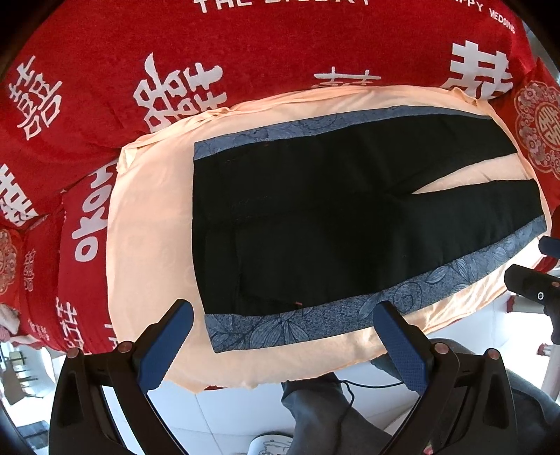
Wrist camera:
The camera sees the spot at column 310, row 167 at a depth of 33.5 cm.
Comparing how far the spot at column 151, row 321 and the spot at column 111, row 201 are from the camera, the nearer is the spot at column 151, row 321.
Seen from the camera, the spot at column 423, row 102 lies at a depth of 35.2 cm.
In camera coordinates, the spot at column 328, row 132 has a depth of 36.0 cm.
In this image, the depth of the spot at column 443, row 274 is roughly 26.1 cm.
